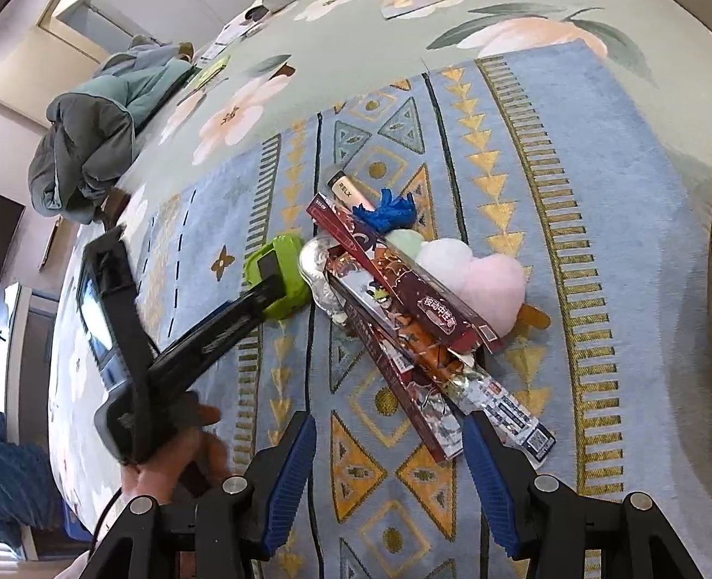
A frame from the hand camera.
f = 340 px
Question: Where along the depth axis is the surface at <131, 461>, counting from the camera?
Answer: 13.6 centimetres

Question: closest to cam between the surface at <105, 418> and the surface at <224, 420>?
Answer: the surface at <105, 418>

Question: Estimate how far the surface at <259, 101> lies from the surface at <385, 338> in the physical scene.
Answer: 41.8 centimetres

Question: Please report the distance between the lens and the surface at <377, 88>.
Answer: 31.8 centimetres

